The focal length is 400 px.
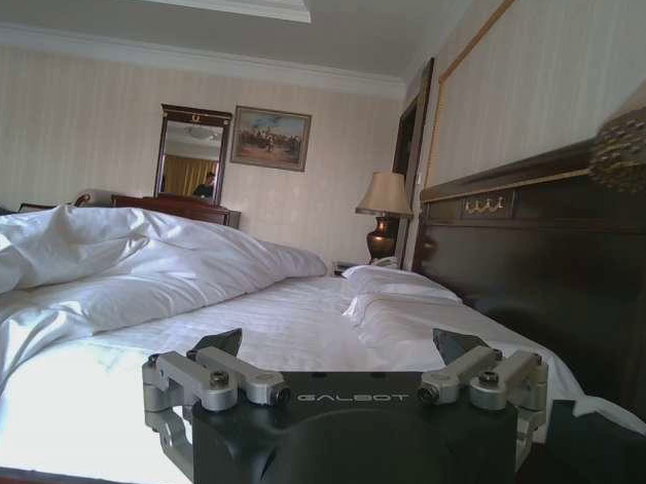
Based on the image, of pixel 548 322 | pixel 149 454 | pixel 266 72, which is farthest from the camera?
pixel 266 72

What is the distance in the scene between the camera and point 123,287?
1014 millimetres

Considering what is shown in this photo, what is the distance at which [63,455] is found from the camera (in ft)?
2.350

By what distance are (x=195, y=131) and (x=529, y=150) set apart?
11.606 feet

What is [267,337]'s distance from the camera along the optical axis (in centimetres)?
106.9

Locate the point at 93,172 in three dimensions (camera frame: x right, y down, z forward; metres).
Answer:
(-2.428, -0.739, 4.212)

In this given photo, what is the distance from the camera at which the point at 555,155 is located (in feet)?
3.629

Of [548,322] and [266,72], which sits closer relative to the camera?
[548,322]

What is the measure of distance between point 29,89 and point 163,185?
172.6 centimetres

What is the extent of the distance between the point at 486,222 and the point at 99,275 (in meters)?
1.311

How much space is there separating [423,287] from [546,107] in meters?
0.807

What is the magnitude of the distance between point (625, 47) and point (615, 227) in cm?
47.0

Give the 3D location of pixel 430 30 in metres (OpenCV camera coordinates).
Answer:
(0.817, -1.613, 3.063)

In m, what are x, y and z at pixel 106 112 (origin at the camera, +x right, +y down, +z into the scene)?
(-2.268, -1.359, 4.181)

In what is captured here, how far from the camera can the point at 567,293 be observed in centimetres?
100.1

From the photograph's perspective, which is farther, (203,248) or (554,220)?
(203,248)

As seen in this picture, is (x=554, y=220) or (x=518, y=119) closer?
(x=554, y=220)

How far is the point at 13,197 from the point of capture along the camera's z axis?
4218mm

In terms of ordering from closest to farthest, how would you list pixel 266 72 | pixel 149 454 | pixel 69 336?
pixel 149 454, pixel 69 336, pixel 266 72

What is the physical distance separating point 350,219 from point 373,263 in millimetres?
1562

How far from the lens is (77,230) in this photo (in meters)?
0.929

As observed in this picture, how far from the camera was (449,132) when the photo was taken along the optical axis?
2.375m

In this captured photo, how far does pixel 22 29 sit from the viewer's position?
4.123m
